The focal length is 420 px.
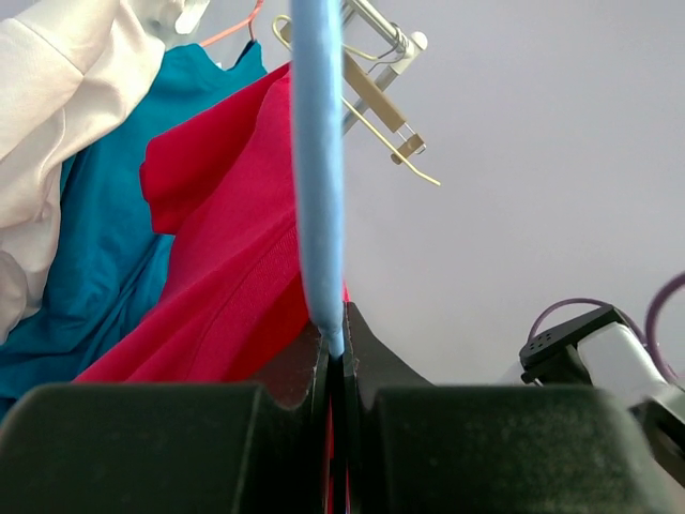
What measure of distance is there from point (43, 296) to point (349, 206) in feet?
2.037

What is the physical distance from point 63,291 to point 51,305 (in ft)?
0.092

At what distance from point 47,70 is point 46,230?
0.145 meters

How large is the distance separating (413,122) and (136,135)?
586mm

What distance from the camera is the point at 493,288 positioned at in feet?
2.599

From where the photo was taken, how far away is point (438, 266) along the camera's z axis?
0.843 m

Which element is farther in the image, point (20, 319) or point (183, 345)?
point (20, 319)

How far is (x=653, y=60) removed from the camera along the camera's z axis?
63.9cm

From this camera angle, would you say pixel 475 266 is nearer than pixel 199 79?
No

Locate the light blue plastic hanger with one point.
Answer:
(316, 161)

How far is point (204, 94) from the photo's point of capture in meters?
0.442

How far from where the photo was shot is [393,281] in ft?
2.939

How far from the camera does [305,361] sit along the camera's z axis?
9.2 centimetres

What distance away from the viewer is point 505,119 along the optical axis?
0.756m

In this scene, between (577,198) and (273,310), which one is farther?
(577,198)

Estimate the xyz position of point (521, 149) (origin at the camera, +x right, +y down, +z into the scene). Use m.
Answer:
(0.319, -0.201, 0.746)

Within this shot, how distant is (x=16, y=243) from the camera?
0.345 meters

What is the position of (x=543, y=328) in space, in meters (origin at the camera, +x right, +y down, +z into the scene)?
(0.360, 0.122, 0.750)
